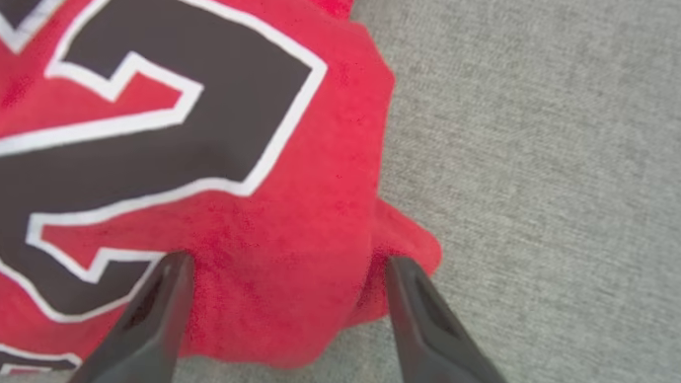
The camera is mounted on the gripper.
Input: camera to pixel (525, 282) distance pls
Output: roughly 0.134 m
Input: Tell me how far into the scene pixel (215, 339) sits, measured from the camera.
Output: roughly 0.107 m
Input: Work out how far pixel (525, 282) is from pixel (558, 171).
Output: roughly 0.033 m
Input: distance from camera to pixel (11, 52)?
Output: roughly 0.078 m
